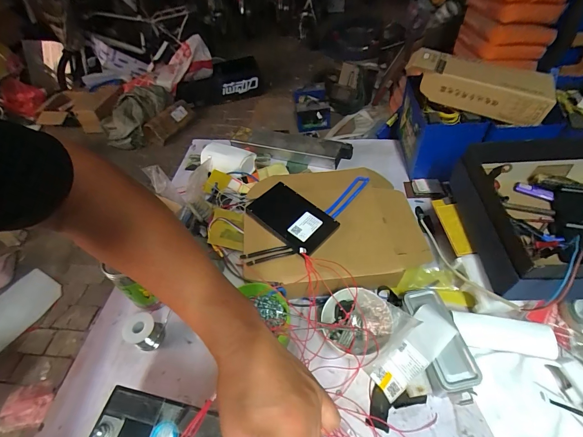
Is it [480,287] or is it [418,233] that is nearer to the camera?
[480,287]

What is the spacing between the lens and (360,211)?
2.043 feet

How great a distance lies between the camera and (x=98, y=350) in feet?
1.87

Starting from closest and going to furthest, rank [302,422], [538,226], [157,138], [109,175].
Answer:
1. [302,422]
2. [109,175]
3. [538,226]
4. [157,138]

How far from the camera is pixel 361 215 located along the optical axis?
0.62 meters

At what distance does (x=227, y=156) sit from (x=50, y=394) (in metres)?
1.22

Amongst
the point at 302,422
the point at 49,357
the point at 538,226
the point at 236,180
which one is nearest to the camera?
the point at 302,422

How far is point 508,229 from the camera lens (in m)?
0.57

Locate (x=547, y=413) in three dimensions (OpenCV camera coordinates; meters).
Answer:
(0.363, 0.276, 0.438)

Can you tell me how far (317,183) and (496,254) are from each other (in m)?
0.39

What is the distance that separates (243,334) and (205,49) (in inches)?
109.45

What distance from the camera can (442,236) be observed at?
2.159 ft

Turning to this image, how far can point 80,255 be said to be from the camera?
1587 mm

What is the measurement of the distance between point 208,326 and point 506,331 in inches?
18.95

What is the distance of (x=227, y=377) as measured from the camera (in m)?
0.27

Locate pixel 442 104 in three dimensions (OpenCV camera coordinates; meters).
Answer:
(0.320, -0.242, 0.658)

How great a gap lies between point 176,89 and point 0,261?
1642mm

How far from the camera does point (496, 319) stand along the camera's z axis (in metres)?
0.51

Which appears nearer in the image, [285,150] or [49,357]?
[285,150]

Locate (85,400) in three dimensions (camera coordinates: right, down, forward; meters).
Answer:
(-0.344, 0.304, 0.516)

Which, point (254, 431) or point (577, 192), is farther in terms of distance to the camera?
point (577, 192)

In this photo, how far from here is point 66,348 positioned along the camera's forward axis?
1325mm

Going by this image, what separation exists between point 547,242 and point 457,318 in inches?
7.49
